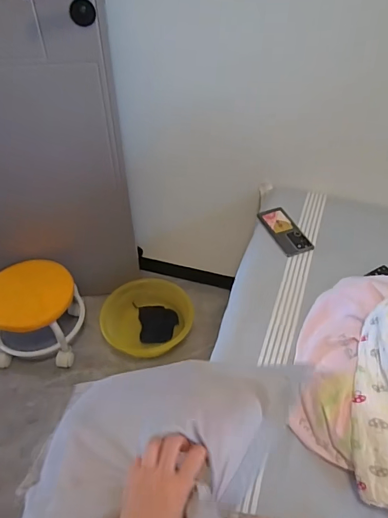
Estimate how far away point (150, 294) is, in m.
1.276
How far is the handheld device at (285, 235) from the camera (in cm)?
100.1
